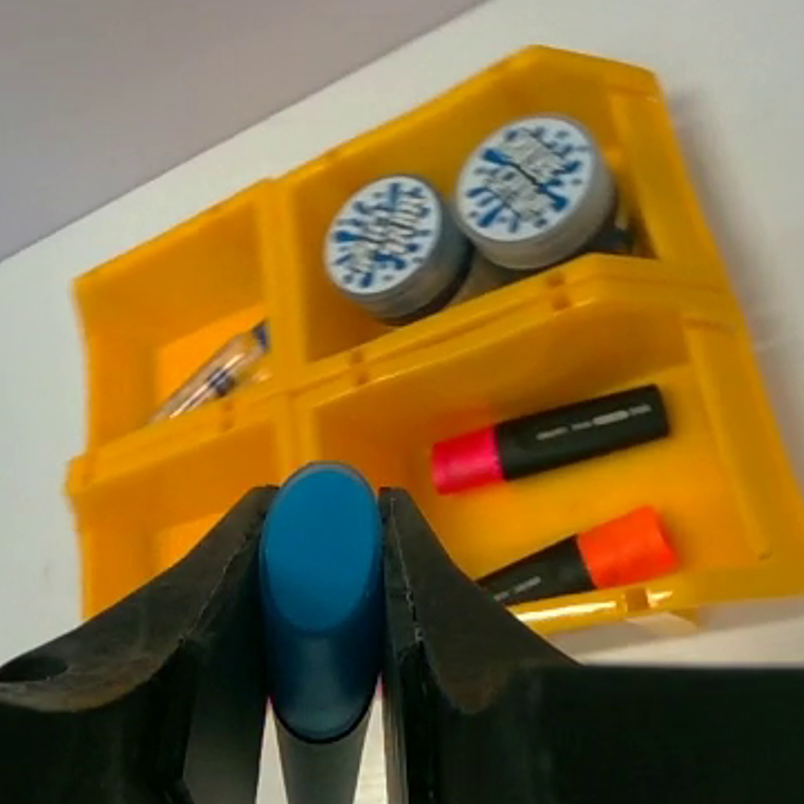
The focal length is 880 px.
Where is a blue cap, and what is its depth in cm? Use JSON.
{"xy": [324, 519], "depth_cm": 11.4}
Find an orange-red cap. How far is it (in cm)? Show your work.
Location: (626, 550)
Endpoints: (586, 569), (664, 536)
Size in pixels = sqrt((664 - 586)**2 + (569 - 536)**2) = 85 px
True size ~ 3.3 cm
Distance from the camera = focal length * true size / size in pixels = 880 * 3.3 / 85 = 34.2 cm
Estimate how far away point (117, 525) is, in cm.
47.9
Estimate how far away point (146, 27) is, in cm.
49.7
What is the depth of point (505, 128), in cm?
37.4
